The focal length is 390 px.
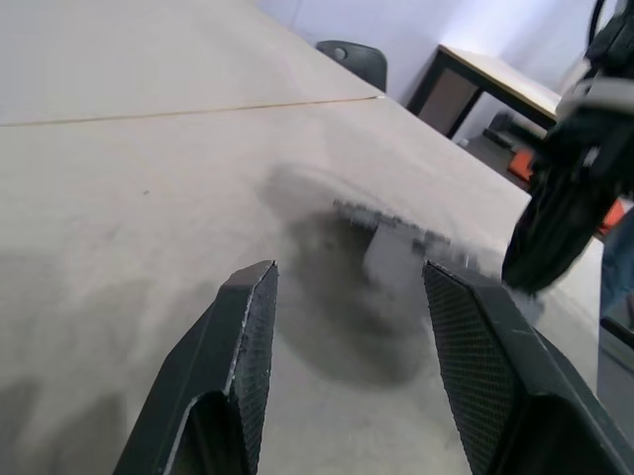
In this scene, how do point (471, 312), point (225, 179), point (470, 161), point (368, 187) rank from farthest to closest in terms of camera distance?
point (470, 161) → point (368, 187) → point (225, 179) → point (471, 312)

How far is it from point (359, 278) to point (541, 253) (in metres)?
0.10

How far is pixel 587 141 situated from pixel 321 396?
0.18 meters

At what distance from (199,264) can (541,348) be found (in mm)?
170

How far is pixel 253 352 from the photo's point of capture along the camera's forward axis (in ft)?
0.24

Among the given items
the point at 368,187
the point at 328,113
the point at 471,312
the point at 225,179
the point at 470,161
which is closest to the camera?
the point at 471,312

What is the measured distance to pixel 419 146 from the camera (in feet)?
1.69

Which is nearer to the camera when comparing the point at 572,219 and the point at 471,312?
the point at 471,312

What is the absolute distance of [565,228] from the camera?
20.8 cm

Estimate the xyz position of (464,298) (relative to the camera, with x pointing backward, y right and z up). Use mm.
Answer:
(-79, 30, -12)

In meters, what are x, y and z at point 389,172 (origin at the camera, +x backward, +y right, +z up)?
(-0.407, 0.075, 0.070)

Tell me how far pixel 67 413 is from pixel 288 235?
14.7 centimetres

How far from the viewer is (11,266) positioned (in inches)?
6.41

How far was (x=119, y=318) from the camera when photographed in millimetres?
166

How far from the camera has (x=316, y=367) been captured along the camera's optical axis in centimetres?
17.9

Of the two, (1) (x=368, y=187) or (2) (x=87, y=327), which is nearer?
(2) (x=87, y=327)

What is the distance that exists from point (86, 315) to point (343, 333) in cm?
11.7

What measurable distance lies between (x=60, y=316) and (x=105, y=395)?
4.0cm

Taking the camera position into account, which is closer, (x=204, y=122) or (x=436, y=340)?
(x=436, y=340)

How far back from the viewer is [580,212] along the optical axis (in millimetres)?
203

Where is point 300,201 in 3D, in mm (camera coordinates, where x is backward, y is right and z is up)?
(-289, -12, 28)

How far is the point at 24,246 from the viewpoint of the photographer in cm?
17.2

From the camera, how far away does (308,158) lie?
351 millimetres
